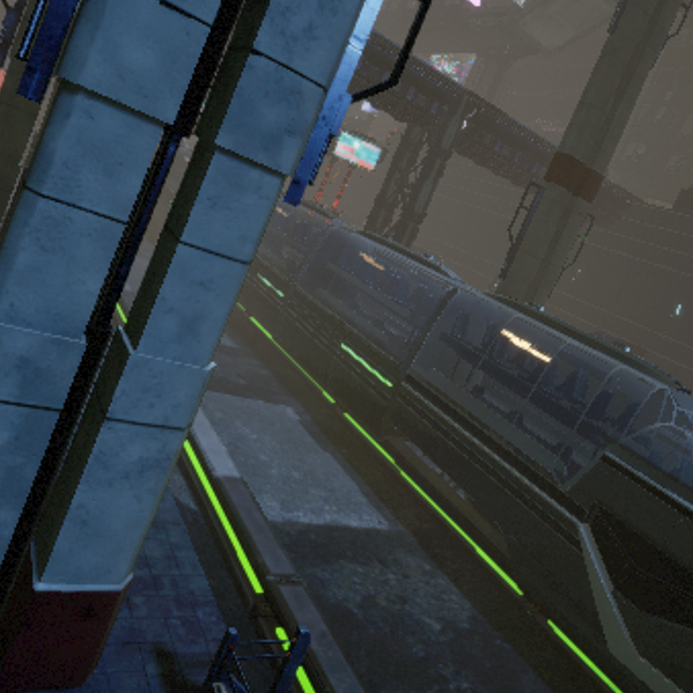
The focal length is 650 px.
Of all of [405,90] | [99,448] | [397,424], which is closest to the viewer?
[99,448]

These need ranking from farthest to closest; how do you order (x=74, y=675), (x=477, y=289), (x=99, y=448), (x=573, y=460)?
(x=477, y=289), (x=573, y=460), (x=74, y=675), (x=99, y=448)

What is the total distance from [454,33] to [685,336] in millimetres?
37048

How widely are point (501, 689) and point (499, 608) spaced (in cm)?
279

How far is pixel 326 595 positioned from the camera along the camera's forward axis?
41.5 feet

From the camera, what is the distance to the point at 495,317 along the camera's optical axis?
884 inches

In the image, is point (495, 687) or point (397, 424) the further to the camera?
point (397, 424)

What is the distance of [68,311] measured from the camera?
5.87m

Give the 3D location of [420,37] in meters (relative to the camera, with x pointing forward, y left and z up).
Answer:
(60.05, -7.22, 29.92)

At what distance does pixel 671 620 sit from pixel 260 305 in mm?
19614

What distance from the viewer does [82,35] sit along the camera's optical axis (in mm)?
5153

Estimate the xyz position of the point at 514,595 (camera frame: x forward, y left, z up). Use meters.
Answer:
(15.07, -3.84, -5.53)

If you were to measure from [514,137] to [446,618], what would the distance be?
72.9 ft

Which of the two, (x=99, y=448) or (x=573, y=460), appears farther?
(x=573, y=460)

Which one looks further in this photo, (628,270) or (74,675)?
(628,270)

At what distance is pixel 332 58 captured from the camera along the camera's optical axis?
593 centimetres

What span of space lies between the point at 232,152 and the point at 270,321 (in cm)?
2048

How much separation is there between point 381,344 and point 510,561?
27.4 ft

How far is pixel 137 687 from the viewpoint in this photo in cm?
769

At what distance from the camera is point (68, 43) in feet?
17.2

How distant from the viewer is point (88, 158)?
5.45 meters

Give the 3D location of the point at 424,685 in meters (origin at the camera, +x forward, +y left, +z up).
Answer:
(11.31, -1.35, -5.52)

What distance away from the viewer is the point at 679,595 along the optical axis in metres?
11.0
